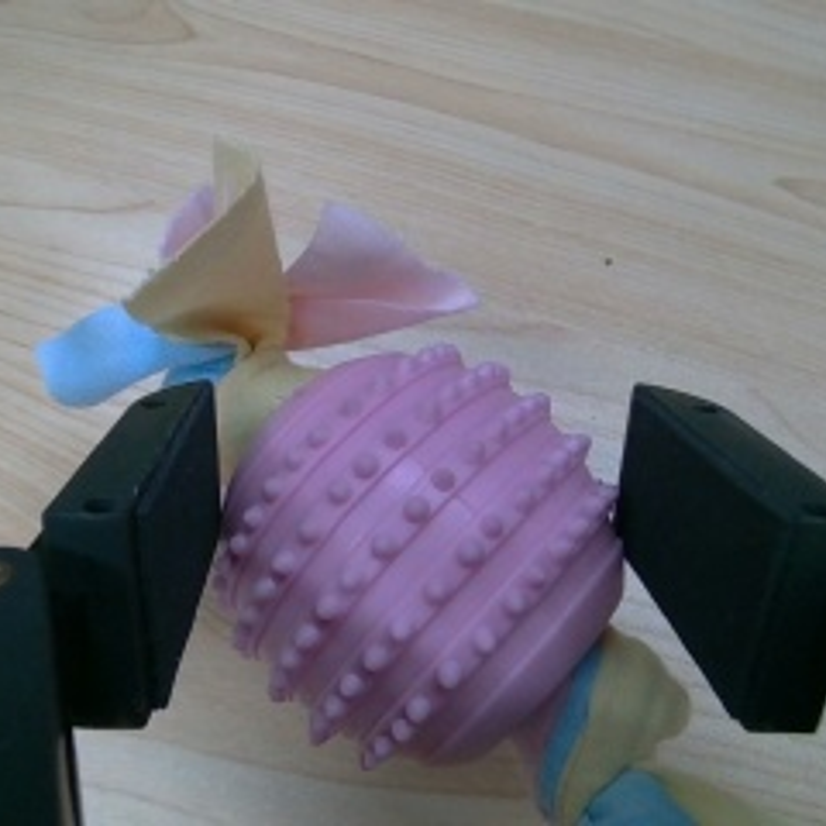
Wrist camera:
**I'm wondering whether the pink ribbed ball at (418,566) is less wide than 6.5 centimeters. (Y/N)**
Y

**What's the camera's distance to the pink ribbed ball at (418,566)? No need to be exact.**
Roughly 0.08 meters.

